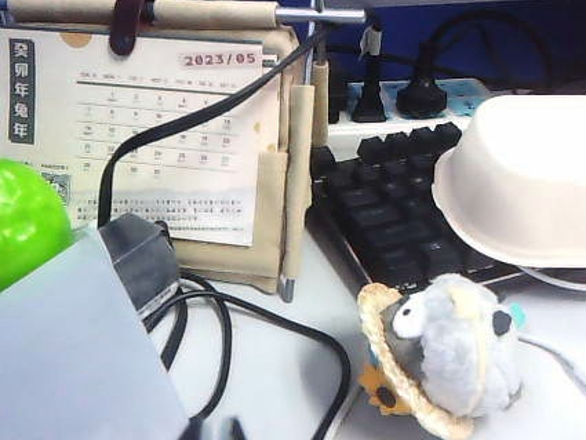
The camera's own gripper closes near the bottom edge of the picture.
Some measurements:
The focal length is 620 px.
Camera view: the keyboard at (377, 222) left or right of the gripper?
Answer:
right
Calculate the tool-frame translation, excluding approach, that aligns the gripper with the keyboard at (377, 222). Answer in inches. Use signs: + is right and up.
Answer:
(3, -5)
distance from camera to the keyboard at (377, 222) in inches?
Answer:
14
